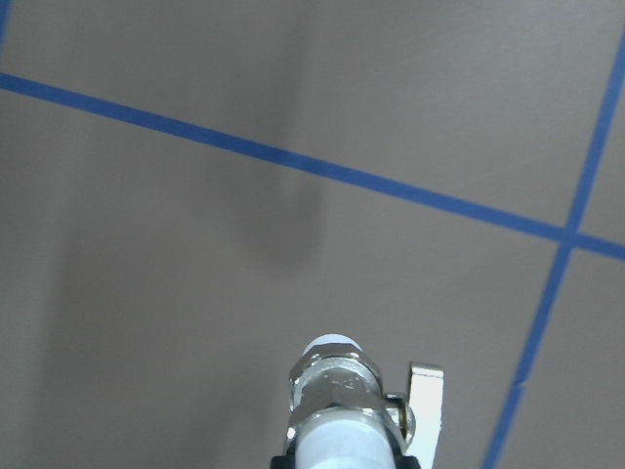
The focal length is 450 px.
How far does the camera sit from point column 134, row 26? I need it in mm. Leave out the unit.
297
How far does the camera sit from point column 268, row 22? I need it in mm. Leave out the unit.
297
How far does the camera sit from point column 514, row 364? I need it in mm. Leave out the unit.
317
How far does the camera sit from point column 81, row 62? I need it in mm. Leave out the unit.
299
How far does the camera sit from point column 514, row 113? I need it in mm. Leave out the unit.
302
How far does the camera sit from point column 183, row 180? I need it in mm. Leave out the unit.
306
